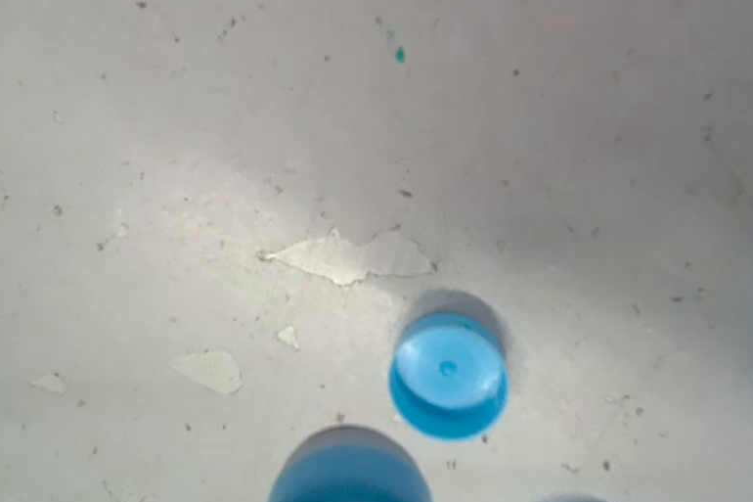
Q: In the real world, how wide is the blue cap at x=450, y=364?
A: Roughly 2.6 cm.
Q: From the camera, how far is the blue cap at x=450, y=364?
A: Roughly 14.7 cm.
